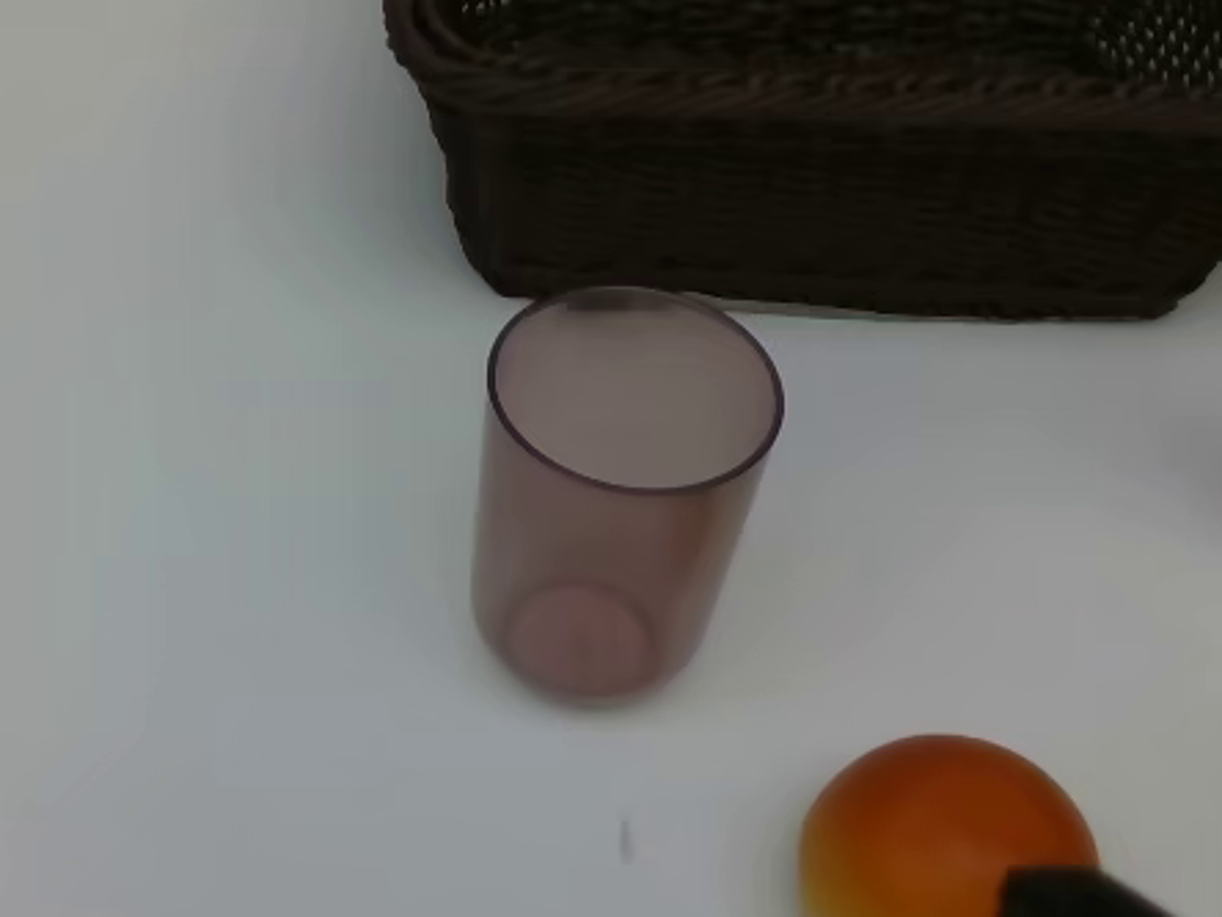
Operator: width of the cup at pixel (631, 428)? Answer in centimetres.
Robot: approximately 6.5 centimetres
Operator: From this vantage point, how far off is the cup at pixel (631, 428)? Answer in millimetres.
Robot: approximately 440 millimetres
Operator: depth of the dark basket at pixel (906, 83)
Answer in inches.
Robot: approximately 18.5 inches
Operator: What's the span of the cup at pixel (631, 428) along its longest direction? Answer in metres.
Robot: approximately 0.109 metres
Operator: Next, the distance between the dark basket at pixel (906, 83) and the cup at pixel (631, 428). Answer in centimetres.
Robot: approximately 13.0 centimetres
